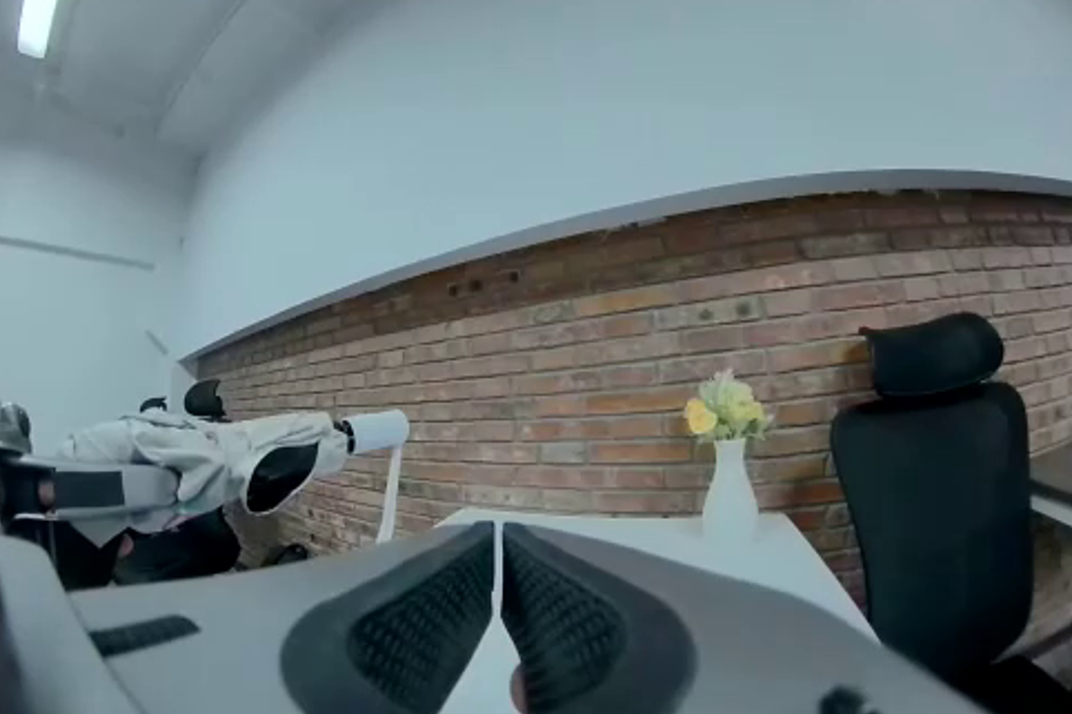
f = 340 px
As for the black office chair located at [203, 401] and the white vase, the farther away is the black office chair.
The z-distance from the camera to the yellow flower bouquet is 0.514 m.
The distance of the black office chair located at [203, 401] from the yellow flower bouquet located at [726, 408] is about 2.055 m.
